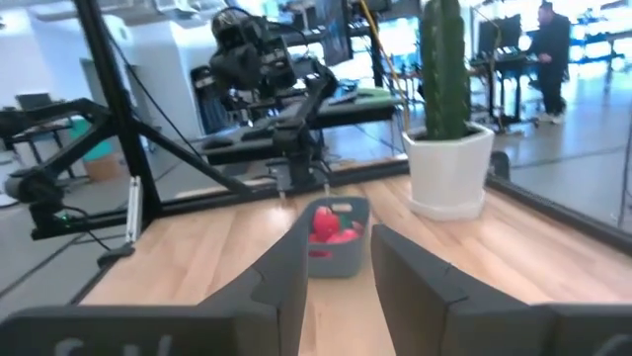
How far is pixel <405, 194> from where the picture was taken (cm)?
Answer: 66.7 cm
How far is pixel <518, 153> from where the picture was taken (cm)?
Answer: 330.9 cm
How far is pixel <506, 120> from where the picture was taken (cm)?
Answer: 400.2 cm
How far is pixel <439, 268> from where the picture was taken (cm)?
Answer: 7.3 cm
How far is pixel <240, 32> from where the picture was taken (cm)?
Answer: 54.2 cm
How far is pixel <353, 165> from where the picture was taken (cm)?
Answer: 90.1 cm
